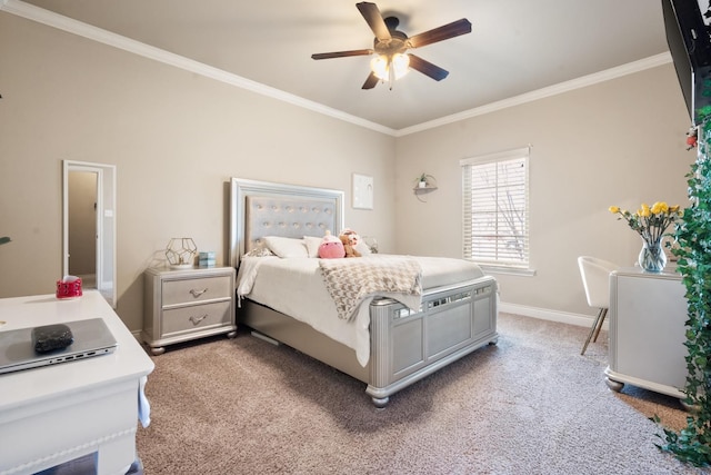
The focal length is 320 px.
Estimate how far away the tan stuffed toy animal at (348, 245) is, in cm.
349.4
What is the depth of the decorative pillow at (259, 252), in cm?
341.0
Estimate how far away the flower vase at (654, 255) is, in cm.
219.9
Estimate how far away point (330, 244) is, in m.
3.346
